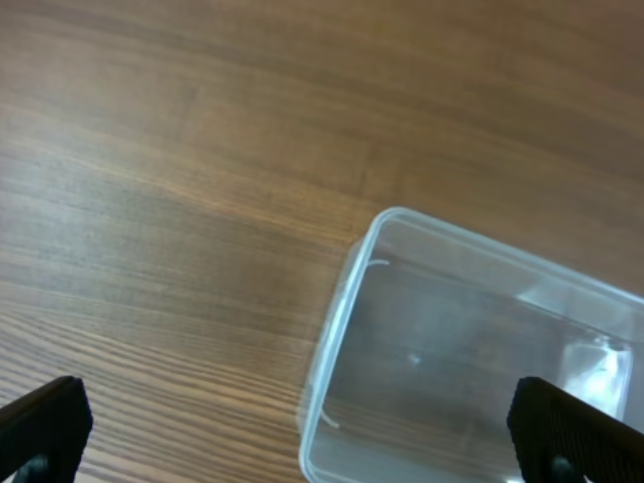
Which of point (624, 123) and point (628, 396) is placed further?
point (624, 123)

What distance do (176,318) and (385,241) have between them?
188 millimetres

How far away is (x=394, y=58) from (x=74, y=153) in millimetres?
297

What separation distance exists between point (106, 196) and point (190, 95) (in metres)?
0.111

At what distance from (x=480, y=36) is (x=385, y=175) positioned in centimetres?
17.9

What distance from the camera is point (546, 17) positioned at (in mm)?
464

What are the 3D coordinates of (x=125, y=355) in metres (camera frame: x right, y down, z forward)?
(-0.154, 0.089, 0.343)

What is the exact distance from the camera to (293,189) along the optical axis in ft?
1.273

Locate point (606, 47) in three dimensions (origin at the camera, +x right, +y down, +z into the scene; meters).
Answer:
(0.296, -0.202, 0.473)

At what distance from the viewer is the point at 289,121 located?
39.6cm

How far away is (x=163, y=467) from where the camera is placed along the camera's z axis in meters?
0.338

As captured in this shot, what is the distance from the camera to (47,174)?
0.350m

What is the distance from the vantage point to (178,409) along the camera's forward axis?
1.133ft

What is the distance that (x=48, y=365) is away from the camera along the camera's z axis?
0.332 metres

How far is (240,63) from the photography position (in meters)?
0.394

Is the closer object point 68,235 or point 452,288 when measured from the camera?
point 68,235

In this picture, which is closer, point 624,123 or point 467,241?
point 467,241

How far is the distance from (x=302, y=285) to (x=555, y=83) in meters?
0.328

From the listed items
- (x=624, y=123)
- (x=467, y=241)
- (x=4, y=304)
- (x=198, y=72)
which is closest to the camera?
(x=4, y=304)

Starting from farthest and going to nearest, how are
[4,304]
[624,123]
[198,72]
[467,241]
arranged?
[624,123] > [467,241] > [198,72] > [4,304]

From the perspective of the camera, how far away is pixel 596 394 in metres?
0.416

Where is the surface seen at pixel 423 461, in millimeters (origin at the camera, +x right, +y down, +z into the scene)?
(85, 185, 377)

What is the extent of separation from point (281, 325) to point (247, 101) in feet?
0.646
